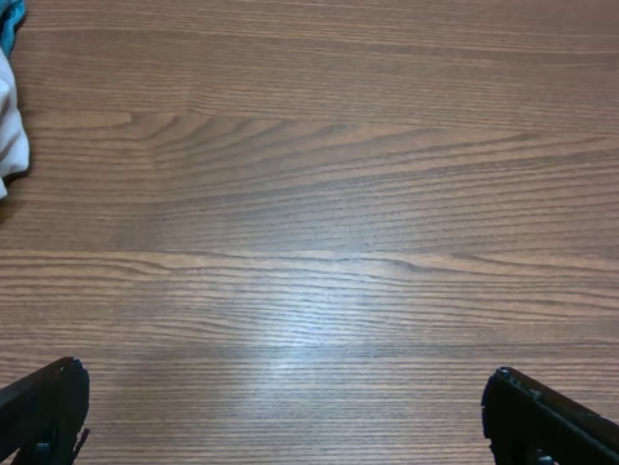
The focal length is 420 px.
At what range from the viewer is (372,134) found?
14.91 inches

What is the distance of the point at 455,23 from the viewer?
0.437 meters

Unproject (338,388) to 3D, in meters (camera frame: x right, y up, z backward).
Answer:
(0.021, -0.114, -0.307)

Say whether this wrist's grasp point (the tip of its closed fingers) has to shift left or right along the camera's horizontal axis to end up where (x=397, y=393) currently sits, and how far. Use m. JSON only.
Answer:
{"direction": "right", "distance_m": 0.071}

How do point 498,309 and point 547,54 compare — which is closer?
point 498,309

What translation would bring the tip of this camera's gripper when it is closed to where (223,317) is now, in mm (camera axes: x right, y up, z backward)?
(-59, -29, -215)

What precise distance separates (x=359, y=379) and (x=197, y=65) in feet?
0.984

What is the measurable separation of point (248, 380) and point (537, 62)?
0.417 meters

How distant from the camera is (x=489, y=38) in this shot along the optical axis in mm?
437

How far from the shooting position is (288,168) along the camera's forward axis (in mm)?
356

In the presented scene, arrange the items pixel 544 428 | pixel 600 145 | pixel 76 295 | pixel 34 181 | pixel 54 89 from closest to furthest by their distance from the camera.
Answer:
pixel 544 428, pixel 76 295, pixel 34 181, pixel 54 89, pixel 600 145

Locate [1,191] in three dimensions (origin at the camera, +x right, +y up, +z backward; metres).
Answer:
(-0.210, 0.028, -0.274)

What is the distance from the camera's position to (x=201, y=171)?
342mm

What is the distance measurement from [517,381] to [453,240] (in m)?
0.285

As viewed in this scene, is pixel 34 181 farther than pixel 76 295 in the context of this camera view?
Yes

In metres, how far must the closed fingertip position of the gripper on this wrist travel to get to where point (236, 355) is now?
0.220

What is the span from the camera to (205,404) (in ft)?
0.950

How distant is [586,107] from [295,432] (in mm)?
411

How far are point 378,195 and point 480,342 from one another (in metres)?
0.143

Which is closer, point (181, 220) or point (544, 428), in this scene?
point (544, 428)

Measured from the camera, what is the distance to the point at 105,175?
0.328m

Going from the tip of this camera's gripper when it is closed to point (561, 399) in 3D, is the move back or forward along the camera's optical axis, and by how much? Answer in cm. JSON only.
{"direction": "back", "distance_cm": 1.8}

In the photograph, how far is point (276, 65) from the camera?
38.6cm

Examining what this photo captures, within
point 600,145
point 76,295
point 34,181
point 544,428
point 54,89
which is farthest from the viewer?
point 600,145

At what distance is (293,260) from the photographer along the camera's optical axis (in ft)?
1.088

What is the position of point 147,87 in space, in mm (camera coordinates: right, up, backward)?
(-142, 127, -359)

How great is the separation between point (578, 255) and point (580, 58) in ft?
0.720
